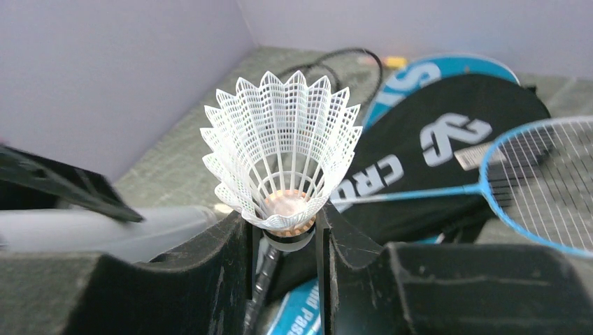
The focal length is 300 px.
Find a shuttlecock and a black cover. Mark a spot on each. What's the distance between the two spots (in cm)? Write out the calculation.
Shuttlecock: pixel (280, 137), depth ≈ 13.6 cm
Black cover: pixel (480, 97), depth ≈ 48.9 cm
Gap across the image ≈ 31.6 cm
Depth gap = 48.9 - 13.6 = 35.3 cm
Straight-line distance = sqrt(gap across the image^2 + depth gap^2) = sqrt(31.6^2 + 35.3^2) = 47.4 cm
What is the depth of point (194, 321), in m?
0.061
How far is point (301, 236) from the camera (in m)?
0.134
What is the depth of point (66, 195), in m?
0.235
